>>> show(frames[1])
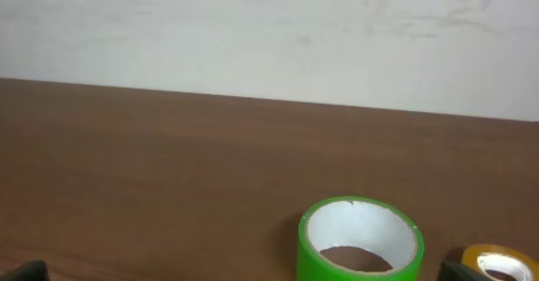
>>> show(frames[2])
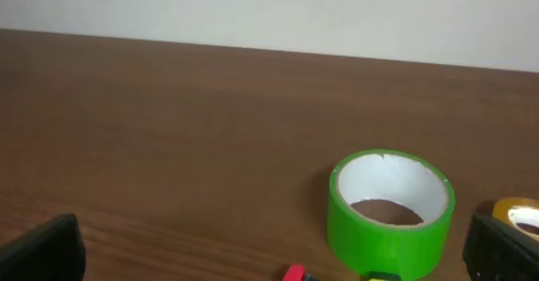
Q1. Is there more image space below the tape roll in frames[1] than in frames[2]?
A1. no

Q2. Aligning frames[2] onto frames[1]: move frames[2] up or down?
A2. down

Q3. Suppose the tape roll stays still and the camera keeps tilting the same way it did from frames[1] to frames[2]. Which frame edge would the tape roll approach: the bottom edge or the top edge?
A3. the top edge

